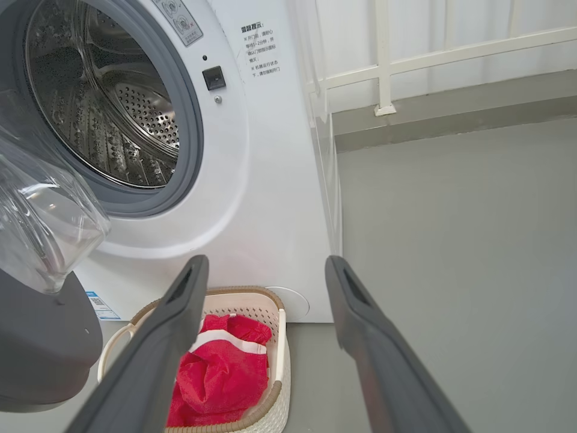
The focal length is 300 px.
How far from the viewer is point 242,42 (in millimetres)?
277

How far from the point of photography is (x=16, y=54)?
35.3 centimetres

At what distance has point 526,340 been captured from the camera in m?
0.468

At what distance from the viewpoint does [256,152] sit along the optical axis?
0.347m

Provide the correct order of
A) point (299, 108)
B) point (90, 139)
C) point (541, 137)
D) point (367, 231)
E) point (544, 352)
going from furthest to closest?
point (541, 137)
point (367, 231)
point (90, 139)
point (544, 352)
point (299, 108)

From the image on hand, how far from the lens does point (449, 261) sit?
2.022 feet

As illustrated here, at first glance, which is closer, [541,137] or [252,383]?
[252,383]

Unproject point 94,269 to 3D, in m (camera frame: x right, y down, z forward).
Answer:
(-0.371, 0.101, 0.528)

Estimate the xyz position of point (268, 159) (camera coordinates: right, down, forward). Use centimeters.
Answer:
(-2.4, -6.8, 35.1)

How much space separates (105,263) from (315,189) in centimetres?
41.5

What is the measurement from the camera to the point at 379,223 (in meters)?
0.752

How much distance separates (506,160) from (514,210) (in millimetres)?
224

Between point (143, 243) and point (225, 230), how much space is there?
16.9 centimetres

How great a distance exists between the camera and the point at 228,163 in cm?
37.6

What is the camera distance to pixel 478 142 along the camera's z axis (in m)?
0.940

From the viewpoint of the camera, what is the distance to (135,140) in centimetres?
68.2

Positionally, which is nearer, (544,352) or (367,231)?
(544,352)

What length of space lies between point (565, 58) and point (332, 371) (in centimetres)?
127.6

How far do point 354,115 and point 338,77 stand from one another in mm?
152

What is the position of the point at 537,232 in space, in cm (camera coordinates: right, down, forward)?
(49.0, 3.1, 62.4)

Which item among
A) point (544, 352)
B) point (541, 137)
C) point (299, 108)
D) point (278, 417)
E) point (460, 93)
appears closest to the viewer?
point (299, 108)

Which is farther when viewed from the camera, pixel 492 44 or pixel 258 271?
pixel 492 44

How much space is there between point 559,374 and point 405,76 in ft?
3.333
